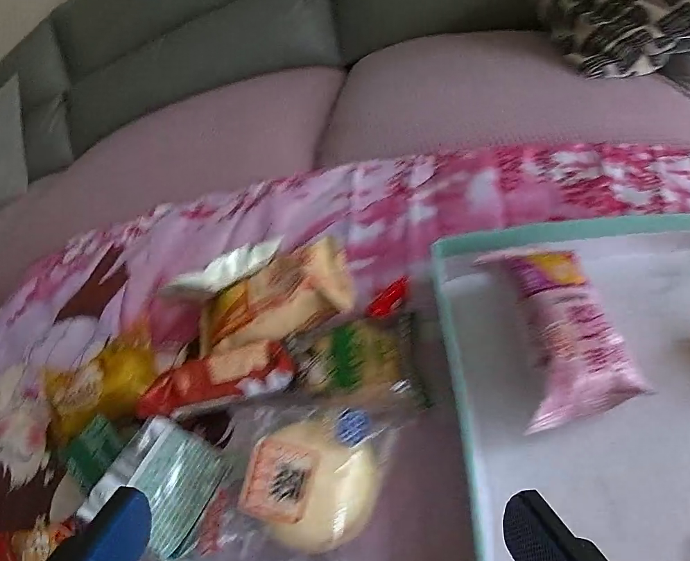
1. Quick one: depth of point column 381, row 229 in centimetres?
30.7
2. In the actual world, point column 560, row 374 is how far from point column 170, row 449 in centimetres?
17.8
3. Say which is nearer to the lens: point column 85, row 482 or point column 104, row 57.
point column 85, row 482
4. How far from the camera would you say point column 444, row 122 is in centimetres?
43.4
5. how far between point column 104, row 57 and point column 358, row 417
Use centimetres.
120.9
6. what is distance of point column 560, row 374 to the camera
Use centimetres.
15.7
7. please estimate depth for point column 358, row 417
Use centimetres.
17.0
